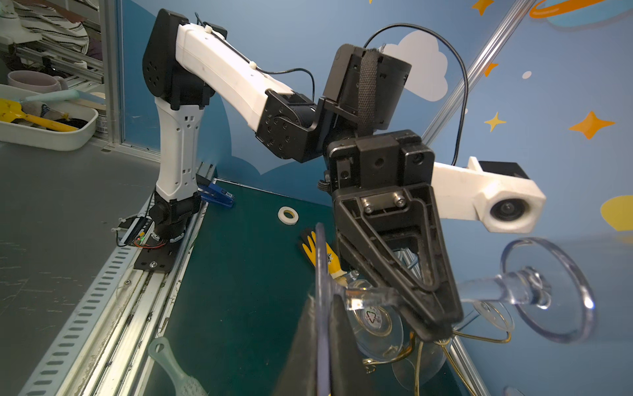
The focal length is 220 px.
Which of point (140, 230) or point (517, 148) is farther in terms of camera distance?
point (517, 148)

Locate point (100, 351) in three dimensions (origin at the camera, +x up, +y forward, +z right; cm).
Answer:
(-26.4, 37.6, -36.7)

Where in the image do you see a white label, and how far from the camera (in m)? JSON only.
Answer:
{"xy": [282, 217], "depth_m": 0.799}

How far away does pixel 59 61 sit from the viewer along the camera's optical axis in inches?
30.16

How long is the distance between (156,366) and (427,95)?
3.219 feet

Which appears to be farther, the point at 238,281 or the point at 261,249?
the point at 261,249

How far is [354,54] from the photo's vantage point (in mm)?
201

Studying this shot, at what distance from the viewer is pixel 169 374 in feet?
1.267

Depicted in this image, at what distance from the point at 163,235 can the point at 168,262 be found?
0.202ft

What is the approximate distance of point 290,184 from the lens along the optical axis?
2.949ft

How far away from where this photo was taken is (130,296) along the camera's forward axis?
44.8 cm

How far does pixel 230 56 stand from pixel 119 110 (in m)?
0.612

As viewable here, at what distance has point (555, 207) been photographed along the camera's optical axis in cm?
50.8

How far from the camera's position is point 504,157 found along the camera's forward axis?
629 mm

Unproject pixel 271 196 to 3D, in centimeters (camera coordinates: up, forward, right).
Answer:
(-4.0, 87.3, -18.1)

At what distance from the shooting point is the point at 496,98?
2.251ft

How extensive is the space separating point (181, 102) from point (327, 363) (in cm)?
41.1

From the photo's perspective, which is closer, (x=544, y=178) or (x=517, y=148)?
(x=544, y=178)
